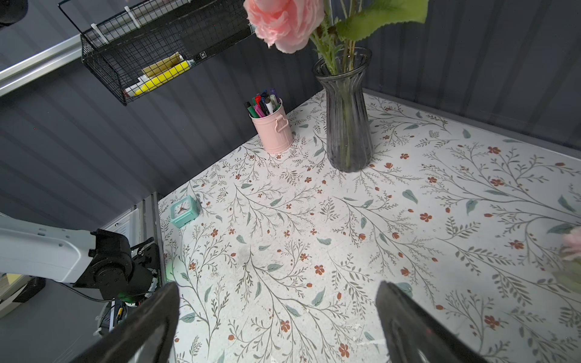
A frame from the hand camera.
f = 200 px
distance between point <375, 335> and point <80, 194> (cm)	75.8
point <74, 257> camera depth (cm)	30.6
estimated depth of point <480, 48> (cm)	40.4
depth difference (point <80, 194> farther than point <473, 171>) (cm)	18.8
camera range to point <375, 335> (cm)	27.4
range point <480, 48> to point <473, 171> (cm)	23.3
